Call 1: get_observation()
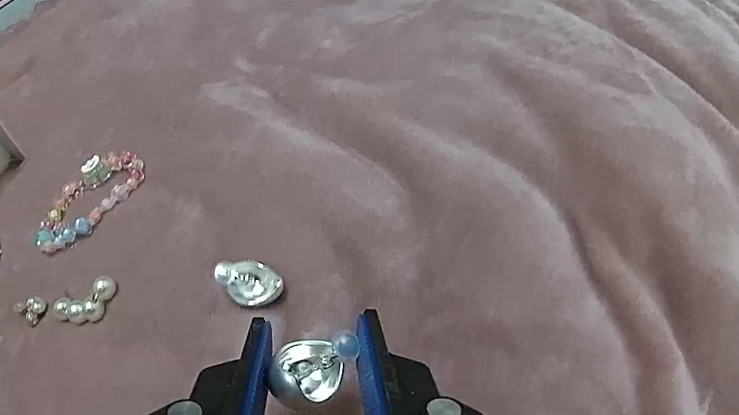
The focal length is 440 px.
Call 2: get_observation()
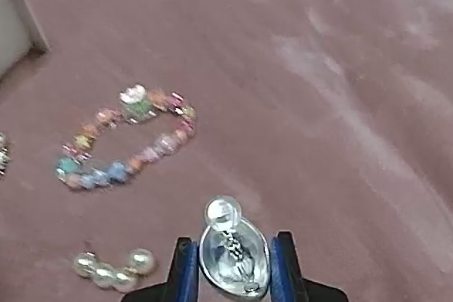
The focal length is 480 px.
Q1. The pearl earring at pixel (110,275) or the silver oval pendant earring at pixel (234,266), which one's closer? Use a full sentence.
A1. Of the silver oval pendant earring at pixel (234,266) and the pearl earring at pixel (110,275), the camera is closer to the silver oval pendant earring.

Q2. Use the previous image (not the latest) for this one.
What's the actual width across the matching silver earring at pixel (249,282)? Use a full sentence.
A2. The estimated width of the matching silver earring at pixel (249,282) is 2.1 centimeters.

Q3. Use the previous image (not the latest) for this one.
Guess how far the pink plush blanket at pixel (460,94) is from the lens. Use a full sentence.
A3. The z-distance from the camera to the pink plush blanket at pixel (460,94) is 22.3 centimeters.

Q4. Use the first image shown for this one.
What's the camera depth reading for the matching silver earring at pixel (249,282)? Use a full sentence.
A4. Measured from the camera, the matching silver earring at pixel (249,282) is 18.1 centimeters away.

